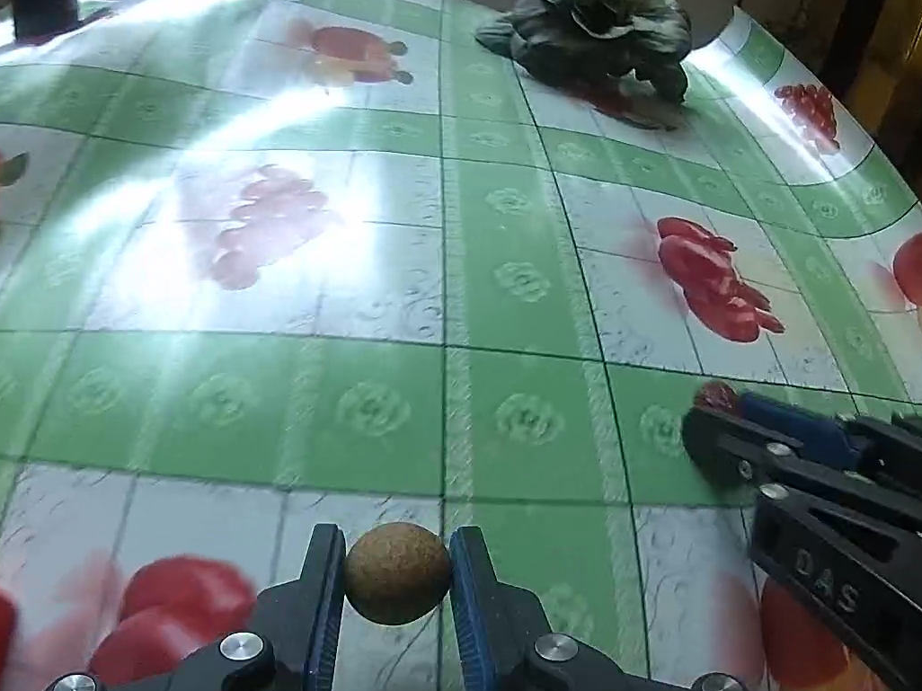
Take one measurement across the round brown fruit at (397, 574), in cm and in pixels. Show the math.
True size ≈ 2.3 cm
Opposite edges: (397, 521), (397, 625)
Size in the image = 625 − 521 = 104 px
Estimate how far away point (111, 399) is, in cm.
17.8
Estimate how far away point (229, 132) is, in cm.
27.9
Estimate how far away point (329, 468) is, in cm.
16.9
